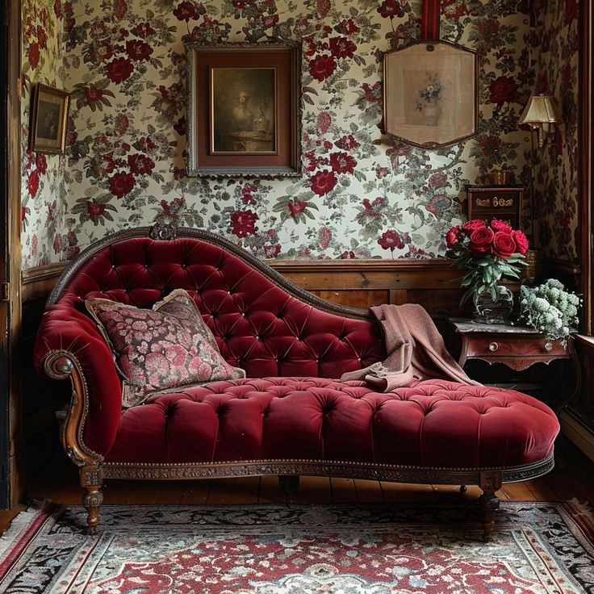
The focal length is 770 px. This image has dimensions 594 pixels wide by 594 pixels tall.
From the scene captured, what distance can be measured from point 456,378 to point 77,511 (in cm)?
173

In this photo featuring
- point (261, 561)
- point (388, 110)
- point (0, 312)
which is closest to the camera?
point (261, 561)

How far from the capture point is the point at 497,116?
4.06m

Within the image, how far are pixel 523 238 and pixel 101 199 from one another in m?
2.19

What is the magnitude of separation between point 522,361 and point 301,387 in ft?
3.50

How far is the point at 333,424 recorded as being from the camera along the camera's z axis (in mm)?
2936

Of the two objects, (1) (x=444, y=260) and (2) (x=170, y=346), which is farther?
(1) (x=444, y=260)

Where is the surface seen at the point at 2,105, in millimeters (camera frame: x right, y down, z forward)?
(-1192, -777, 3102)

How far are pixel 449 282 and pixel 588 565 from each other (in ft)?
5.87

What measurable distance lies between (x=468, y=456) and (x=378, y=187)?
5.72 ft

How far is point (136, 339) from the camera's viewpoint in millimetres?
3227

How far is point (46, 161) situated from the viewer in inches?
148

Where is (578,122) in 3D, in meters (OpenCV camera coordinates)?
(1.34, -0.83, 3.63)

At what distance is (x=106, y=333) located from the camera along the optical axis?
10.7 feet

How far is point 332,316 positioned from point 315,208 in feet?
2.20

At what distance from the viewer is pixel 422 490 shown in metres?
3.41

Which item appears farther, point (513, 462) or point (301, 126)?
point (301, 126)

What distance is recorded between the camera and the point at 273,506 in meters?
3.20

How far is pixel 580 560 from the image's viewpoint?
8.73 ft

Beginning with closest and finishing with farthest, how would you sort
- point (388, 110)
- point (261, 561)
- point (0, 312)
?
point (261, 561), point (0, 312), point (388, 110)

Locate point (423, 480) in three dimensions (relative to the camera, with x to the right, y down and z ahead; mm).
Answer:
(474, 689, 2871)

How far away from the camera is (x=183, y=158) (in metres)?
4.07
